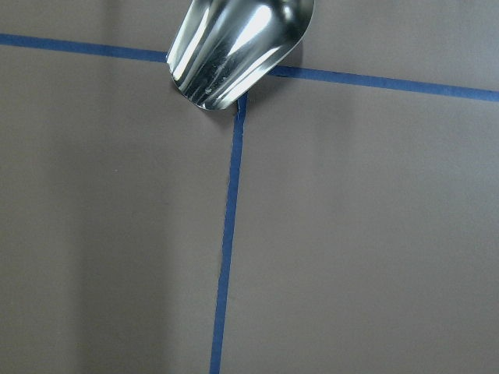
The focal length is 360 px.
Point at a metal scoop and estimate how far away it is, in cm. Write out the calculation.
Position in the image: (229, 42)
Endpoints: (168, 54), (286, 54)
Apparent span = 286 - 168 = 118 px
Actual span ≈ 10.7 cm
Distance from the camera = focal length · actual span / apparent span = 360 · 10.7 / 118 = 32.6 cm
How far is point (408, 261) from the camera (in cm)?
36.7
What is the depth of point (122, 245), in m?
0.35
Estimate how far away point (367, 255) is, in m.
0.36
